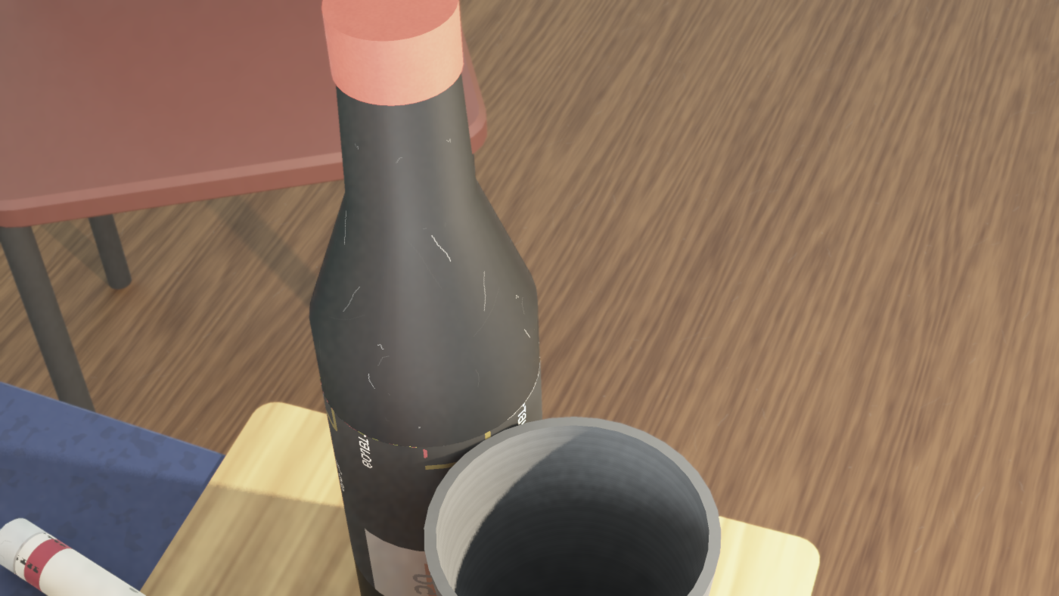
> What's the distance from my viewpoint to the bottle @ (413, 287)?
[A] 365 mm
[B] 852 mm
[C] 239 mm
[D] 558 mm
A
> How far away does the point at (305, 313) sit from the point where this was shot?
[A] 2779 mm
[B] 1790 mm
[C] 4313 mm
B
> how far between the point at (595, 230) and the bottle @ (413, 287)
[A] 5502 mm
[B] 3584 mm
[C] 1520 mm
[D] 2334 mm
C
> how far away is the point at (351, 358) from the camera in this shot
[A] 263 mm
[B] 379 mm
B
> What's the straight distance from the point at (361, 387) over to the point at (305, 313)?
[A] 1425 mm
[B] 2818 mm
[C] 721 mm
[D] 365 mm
A
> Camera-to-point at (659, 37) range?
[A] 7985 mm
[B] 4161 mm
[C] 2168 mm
C
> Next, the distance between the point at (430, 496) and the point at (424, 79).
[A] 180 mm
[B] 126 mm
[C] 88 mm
B
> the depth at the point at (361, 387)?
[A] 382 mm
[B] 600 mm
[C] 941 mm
A
